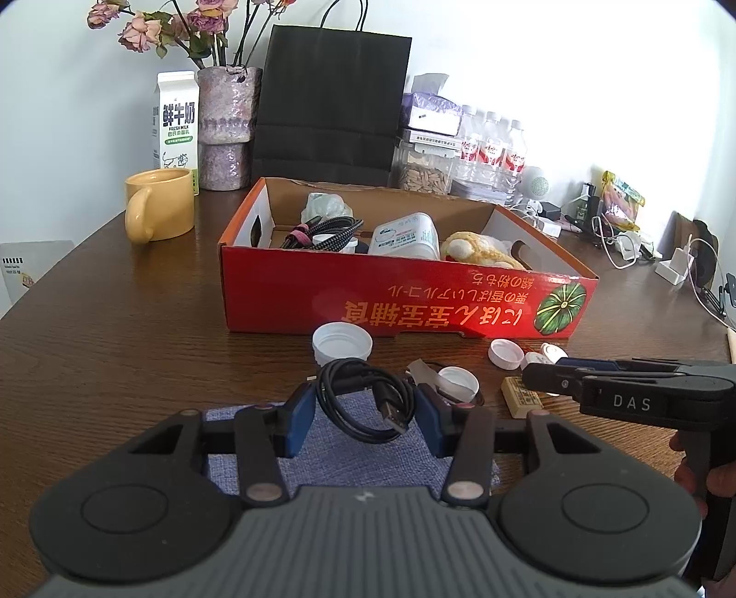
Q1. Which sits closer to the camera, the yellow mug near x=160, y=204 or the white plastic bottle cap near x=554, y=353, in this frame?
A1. The nearer one is the white plastic bottle cap.

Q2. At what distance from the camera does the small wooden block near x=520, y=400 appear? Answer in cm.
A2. Close to 21.2cm.

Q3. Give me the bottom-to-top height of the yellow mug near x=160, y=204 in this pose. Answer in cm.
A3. It's 7.5cm tall.

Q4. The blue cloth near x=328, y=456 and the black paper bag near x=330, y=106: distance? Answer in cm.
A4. I'd say 56.1cm.

